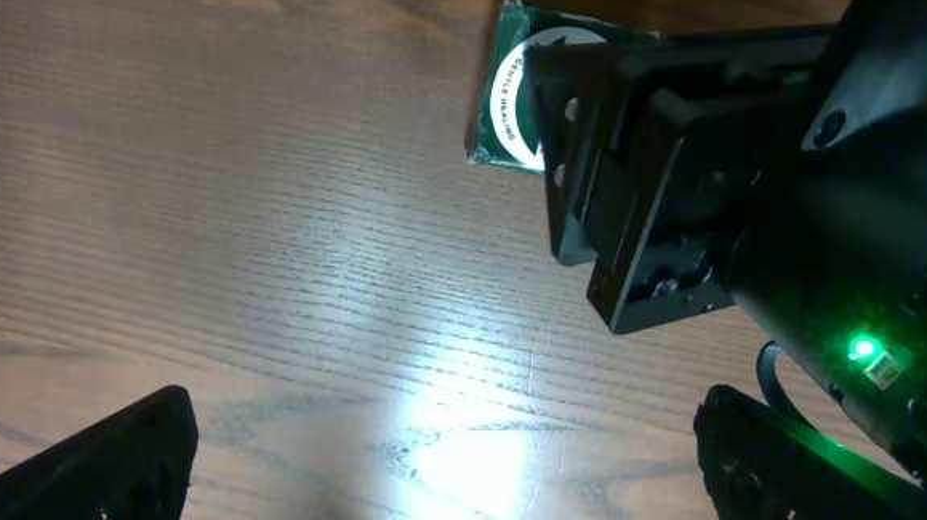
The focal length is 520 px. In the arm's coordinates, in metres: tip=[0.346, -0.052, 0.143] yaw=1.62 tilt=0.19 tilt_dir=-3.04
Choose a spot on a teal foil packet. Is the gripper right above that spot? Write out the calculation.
Teal foil packet: pixel (530, 26)
Spot straight below the gripper: (445, 219)
Gap right in the picture ≈ 0.031 m
Gap up in the picture ≈ 0.083 m
Picture right, in the arm's axes = (cos(yaw), sin(yaw)) = (cos(1.62), sin(1.62)) = (-0.049, 0.999)
Picture up, in the arm's axes = (-sin(yaw), cos(yaw)) = (-0.999, -0.049)
Move = gap right · picture right + gap up · picture up = 0.031 · (-0.049, 0.999) + 0.083 · (-0.999, -0.049) = (-0.084, 0.027) m
Goal = tip + move = (0.346, -0.052) + (-0.084, 0.027) = (0.262, -0.025) m
Length of the move = √((-0.084)² + 0.027²) = 0.088 m
Lined up (within 0.02 m)? 0.088 ≥ 0.02, so no
